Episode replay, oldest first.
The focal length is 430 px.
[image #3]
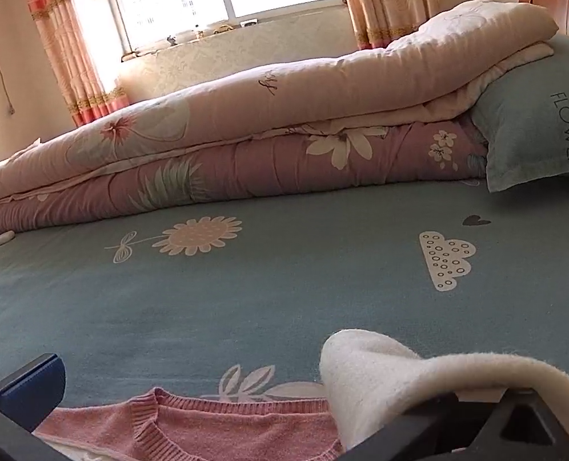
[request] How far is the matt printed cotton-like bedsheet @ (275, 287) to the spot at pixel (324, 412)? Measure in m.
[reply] 0.213
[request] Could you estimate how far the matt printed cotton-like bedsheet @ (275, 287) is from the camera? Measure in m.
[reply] 0.509
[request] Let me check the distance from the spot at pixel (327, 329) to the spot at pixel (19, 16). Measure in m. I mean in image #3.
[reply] 2.817
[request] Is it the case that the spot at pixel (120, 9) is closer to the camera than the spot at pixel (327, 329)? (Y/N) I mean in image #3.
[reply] N
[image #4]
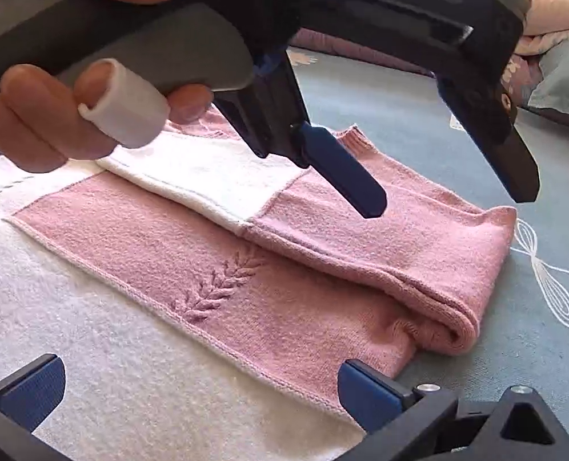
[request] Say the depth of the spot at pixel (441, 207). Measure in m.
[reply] 0.307
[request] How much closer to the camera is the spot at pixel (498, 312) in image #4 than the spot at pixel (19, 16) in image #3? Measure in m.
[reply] 1.870
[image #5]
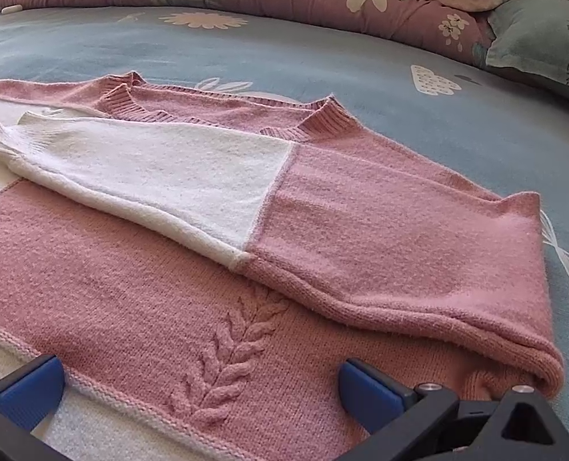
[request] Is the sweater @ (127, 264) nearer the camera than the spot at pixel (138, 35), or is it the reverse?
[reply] sweater @ (127, 264)
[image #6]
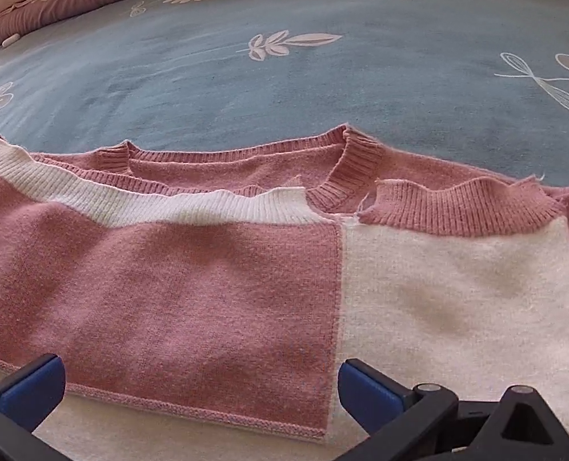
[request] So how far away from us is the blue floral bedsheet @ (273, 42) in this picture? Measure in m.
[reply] 0.478
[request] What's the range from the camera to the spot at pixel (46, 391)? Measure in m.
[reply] 0.099
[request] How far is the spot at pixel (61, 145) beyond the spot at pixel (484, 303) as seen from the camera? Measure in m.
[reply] 0.224
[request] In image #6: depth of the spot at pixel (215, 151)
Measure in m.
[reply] 0.348
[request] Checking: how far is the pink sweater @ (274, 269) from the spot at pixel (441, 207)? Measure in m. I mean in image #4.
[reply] 0.149
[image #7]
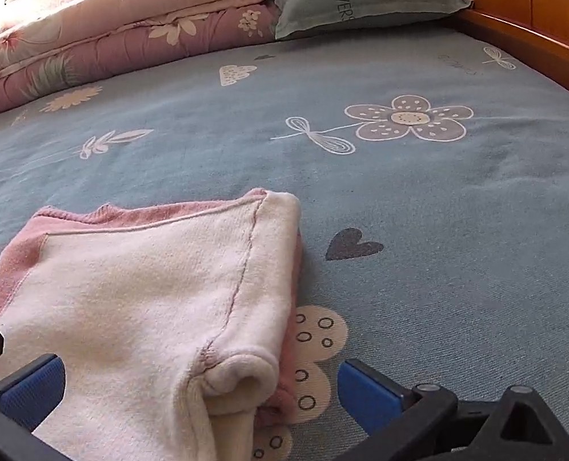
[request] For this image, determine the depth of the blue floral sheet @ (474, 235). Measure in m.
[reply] 0.298
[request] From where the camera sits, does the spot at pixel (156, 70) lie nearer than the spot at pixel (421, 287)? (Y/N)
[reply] N
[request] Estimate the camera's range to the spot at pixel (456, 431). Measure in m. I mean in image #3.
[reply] 0.079
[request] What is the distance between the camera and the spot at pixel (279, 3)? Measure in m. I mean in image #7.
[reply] 0.898
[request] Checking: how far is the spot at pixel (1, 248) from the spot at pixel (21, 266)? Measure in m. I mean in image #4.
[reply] 0.029
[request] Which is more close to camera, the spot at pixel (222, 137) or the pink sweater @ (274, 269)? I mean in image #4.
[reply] pink sweater @ (274, 269)
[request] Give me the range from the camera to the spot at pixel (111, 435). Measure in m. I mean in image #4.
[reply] 0.146
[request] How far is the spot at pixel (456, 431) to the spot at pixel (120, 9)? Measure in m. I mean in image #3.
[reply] 2.780
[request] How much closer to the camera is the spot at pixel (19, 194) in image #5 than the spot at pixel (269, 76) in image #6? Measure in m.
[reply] 0.212
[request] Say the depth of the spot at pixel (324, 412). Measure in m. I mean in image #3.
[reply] 0.315
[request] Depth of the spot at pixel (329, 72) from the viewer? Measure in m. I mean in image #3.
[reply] 0.728
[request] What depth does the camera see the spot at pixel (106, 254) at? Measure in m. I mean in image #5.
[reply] 0.177
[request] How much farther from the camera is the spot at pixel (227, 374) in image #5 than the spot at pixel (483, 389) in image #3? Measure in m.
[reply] 0.057
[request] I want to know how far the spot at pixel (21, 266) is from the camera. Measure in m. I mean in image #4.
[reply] 0.222
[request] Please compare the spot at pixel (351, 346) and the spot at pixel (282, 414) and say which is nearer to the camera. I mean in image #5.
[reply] spot at pixel (282, 414)
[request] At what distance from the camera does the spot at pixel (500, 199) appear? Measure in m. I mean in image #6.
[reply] 0.231
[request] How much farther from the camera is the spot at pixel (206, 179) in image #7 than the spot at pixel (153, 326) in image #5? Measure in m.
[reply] 0.269
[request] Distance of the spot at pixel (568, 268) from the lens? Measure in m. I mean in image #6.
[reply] 0.190
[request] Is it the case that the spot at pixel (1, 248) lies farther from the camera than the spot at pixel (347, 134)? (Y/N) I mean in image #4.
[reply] N
